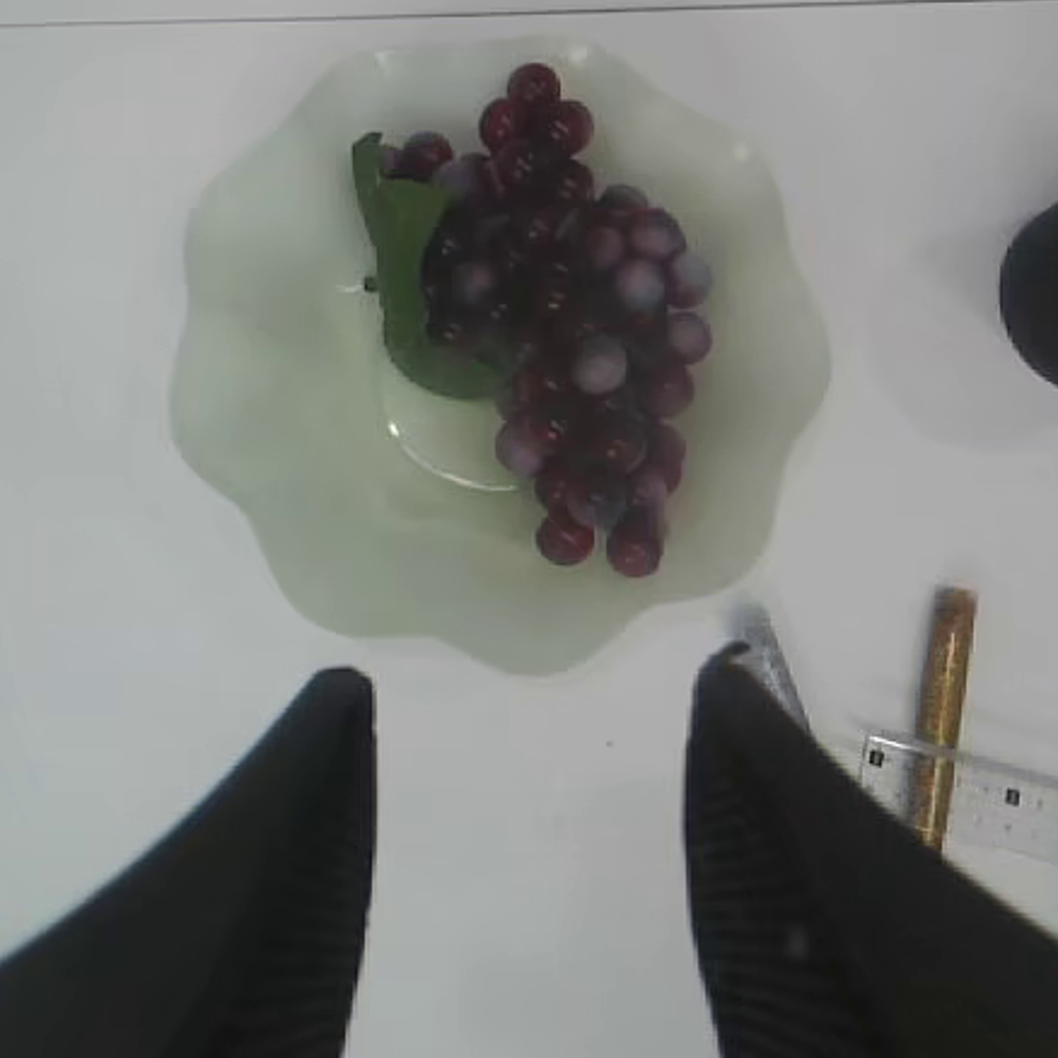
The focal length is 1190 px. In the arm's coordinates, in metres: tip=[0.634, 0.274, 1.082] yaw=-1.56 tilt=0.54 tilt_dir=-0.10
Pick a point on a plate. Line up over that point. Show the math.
Plate: pixel (281, 455)
Going straight down, the gripper lands at: (459, 670)
Gap right in the picture ≈ -0.063 m
Gap up in the picture ≈ 0.074 m
Picture right, in the arm's axes = (cos(yaw), sin(yaw)) = (cos(-1.56), sin(-1.56)) = (0.011, -1.000)
Picture up, in the arm's axes = (-sin(yaw), cos(yaw)) = (1.000, 0.011)
Move = gap right × picture right + gap up × picture up = -0.063 × (0.011, -1.000) + 0.074 × (1.000, 0.011) = (0.073, 0.064) m
Target = tip + move = (0.634, 0.274) + (0.073, 0.064) = (0.707, 0.338) m
Length of the move = √(0.073² + 0.064²) = 0.097 m
Already lined up (within 0.02 m)? 0.097 ≥ 0.02, so no
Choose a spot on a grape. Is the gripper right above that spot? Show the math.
Grape: pixel (571, 334)
Going straight down, the gripper lands at: (459, 670)
Gap right in the picture ≈ 0.032 m
Gap up in the picture ≈ 0.108 m
Picture right, in the arm's axes = (cos(yaw), sin(yaw)) = (cos(-1.56), sin(-1.56)) = (0.011, -1.000)
Picture up, in the arm's axes = (-sin(yaw), cos(yaw)) = (1.000, 0.011)
Move = gap right × picture right + gap up × picture up = 0.032 × (0.011, -1.000) + 0.108 × (1.000, 0.011) = (0.108, -0.031) m
Target = tip + move = (0.634, 0.274) + (0.108, -0.031) = (0.742, 0.243) m
Length of the move = √(0.108² + (-0.031)²) = 0.112 m
Lined up (within 0.02 m)? 0.112 ≥ 0.02, so no
